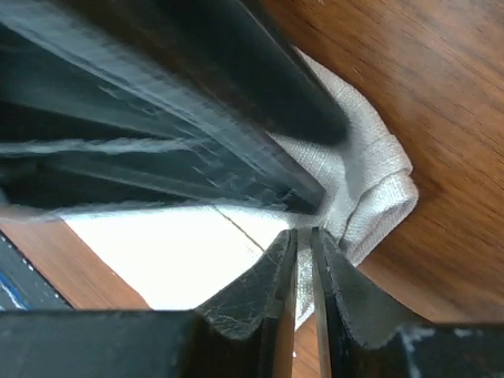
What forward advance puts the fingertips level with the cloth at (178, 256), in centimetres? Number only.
2
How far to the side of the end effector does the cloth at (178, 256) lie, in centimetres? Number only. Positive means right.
-6
